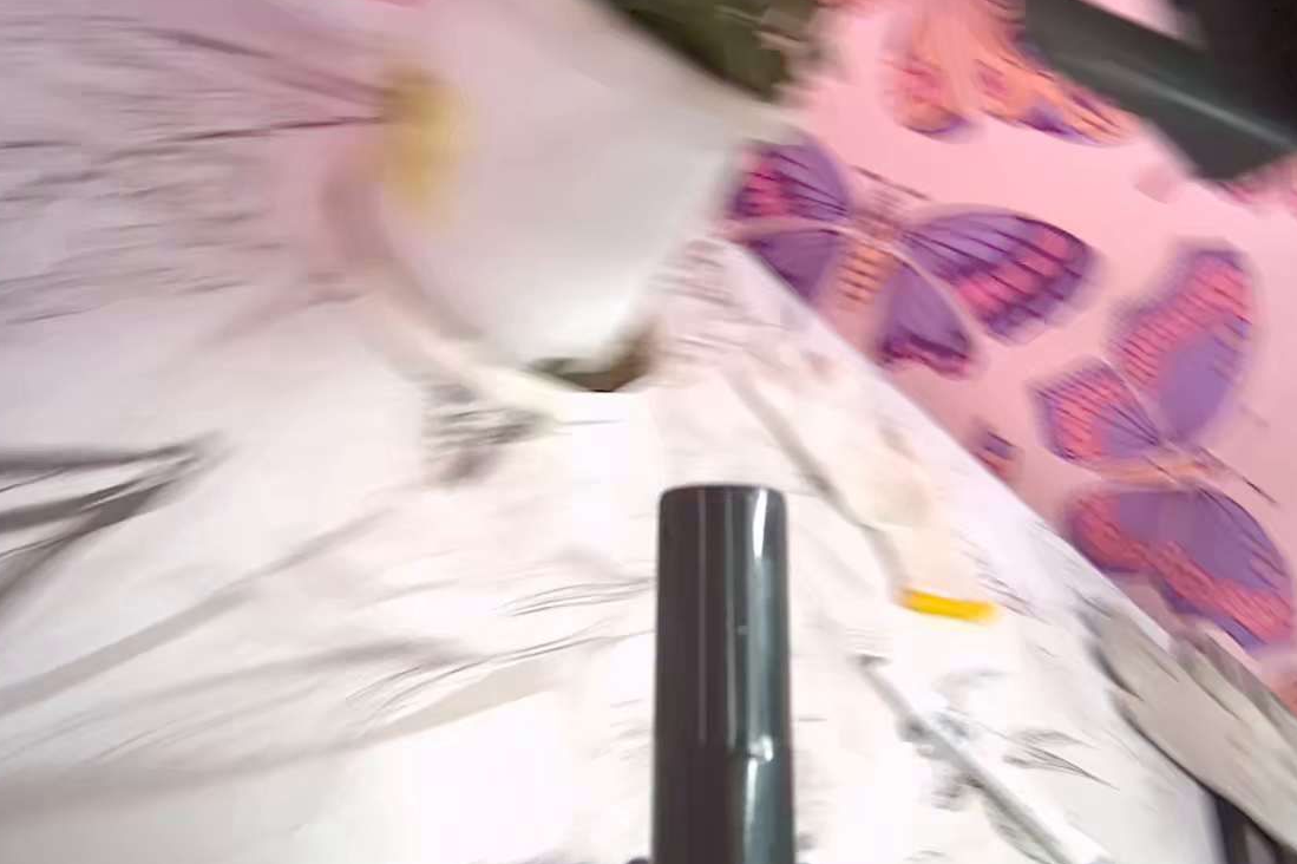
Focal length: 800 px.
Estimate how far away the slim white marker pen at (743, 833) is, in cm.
7.4
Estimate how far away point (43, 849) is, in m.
0.156
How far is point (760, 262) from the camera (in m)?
0.620
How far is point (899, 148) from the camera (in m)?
0.614
